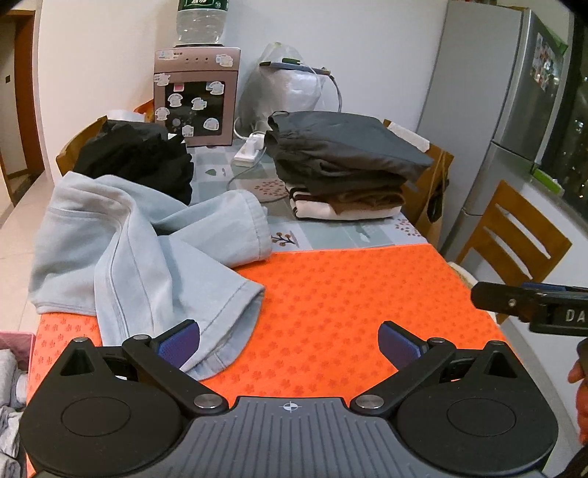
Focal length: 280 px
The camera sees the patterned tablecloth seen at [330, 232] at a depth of 578 millimeters.
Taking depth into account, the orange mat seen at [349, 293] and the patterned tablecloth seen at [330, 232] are 173 millimeters apart.
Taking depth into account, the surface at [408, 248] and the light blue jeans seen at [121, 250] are 555 millimeters apart.
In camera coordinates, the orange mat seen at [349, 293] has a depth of 449 millimeters.
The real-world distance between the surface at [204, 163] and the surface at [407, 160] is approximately 559 millimeters.
